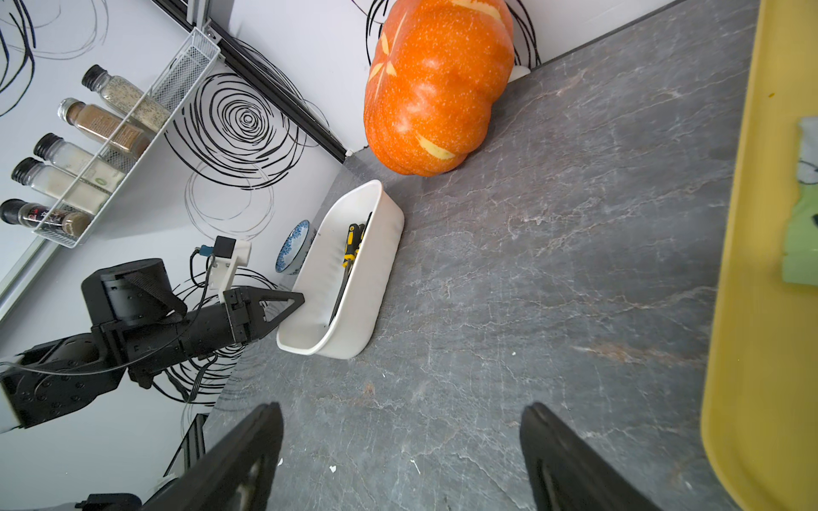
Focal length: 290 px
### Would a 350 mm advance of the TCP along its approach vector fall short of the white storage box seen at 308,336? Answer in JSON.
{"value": false}

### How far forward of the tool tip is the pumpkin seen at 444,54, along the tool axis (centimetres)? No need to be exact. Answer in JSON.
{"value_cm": 28}

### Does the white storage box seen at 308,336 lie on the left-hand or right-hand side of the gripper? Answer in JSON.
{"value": "left"}

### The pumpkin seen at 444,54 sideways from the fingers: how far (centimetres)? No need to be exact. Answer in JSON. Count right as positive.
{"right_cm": 4}

